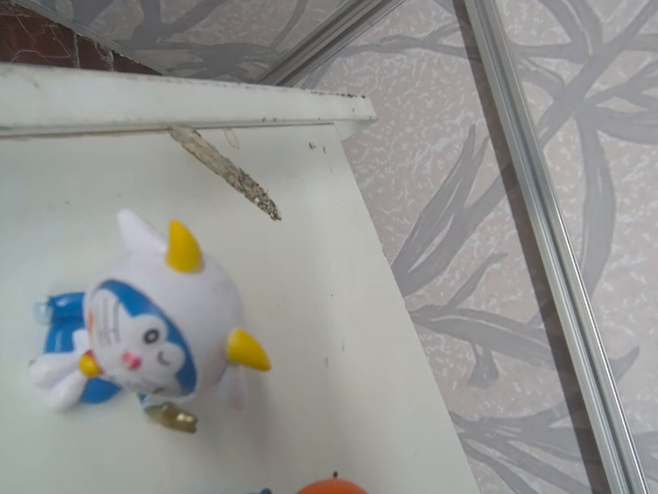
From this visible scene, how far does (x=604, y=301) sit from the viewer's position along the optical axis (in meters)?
0.45

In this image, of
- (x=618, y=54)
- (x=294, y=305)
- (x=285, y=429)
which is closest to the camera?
(x=285, y=429)

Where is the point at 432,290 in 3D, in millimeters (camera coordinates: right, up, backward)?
(136, -56, -563)

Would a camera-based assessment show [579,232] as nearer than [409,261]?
Yes

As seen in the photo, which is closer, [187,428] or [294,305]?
[187,428]

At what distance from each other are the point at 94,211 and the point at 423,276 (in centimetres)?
49.8

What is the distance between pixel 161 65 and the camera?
2.272 feet

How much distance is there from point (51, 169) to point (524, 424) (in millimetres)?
518

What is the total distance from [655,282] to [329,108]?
1.371 feet

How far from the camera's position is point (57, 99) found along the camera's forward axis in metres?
0.09

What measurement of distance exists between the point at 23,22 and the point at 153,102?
51.0 centimetres

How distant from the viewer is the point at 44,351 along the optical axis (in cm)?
9.2

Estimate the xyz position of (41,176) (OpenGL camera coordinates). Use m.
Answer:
(-0.069, 0.015, -0.105)

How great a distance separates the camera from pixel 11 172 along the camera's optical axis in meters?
0.10

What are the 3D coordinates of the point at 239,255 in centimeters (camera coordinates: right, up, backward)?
(-3.1, -0.4, -14.9)

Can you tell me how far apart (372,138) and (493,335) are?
1.023 ft

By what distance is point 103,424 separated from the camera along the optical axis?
0.10 meters

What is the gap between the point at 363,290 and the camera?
207 mm

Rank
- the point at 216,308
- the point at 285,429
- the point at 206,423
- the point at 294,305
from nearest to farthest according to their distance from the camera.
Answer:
the point at 216,308
the point at 206,423
the point at 285,429
the point at 294,305

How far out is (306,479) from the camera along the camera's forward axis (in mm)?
139

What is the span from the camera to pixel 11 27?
1.542ft

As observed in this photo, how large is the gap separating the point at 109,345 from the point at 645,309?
504 millimetres

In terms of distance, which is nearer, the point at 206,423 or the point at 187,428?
the point at 187,428
